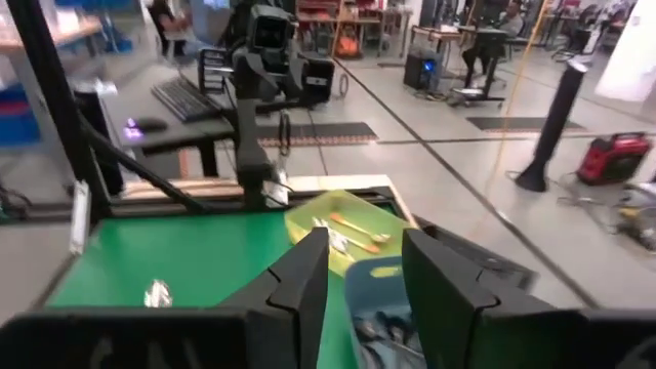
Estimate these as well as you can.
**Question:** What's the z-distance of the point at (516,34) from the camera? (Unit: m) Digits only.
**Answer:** 4.46

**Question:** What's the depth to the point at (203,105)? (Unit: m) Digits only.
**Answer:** 1.24

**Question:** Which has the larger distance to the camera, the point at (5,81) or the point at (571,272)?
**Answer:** point at (5,81)

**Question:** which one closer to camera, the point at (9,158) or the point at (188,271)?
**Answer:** point at (188,271)

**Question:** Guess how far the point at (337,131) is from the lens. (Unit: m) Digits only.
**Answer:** 3.56

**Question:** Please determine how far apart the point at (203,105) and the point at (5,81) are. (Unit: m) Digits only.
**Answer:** 2.09

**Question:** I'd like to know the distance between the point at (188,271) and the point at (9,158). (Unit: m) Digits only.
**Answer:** 3.00

